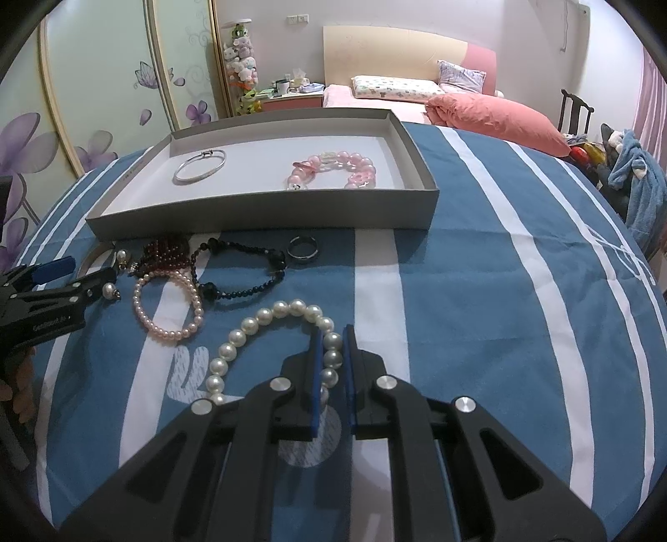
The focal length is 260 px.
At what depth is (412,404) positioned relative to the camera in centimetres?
6.4

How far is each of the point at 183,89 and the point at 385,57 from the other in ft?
4.95

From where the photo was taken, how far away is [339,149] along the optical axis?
10.42 inches

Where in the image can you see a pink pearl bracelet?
(166, 304)

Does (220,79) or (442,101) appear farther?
(220,79)

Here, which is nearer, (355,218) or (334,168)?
(355,218)

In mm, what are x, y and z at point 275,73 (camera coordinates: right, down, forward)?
(-473, -1656, 1623)

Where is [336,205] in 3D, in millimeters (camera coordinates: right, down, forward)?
(3, -43, 162)

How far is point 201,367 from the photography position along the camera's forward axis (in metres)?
0.12

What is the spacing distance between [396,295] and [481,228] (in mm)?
104

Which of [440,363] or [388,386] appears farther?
[440,363]

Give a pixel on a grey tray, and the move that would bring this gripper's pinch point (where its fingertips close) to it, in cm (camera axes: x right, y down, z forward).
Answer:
(259,214), offset (-5.2, -7.6, 4.0)

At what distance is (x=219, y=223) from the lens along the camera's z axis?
0.18 metres

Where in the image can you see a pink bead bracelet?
[332, 164]

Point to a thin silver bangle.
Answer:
[200, 166]

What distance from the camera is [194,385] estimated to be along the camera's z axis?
11.3cm

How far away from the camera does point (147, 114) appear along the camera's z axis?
93.0 centimetres

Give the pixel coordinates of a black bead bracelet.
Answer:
(241,271)

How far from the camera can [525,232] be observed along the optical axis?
17.8cm

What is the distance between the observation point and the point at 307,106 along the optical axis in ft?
5.26

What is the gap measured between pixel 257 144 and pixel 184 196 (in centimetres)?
11.9

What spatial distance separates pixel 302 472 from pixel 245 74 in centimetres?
223.3

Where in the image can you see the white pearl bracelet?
(267, 316)
